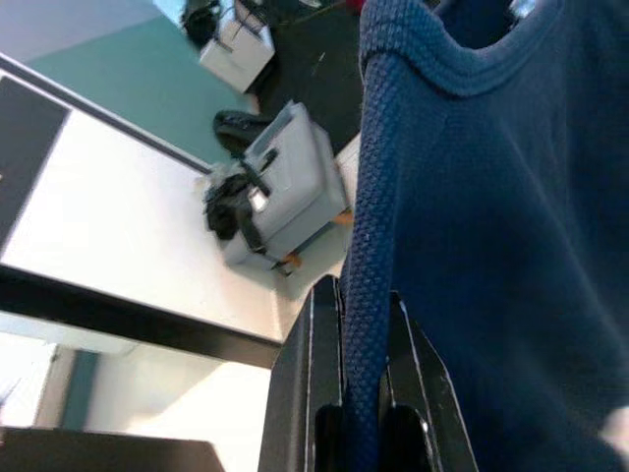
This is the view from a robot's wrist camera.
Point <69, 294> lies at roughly 101 centimeters from the camera.
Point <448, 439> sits 6 centimeters from the camera.
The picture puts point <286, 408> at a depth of 6 centimeters.
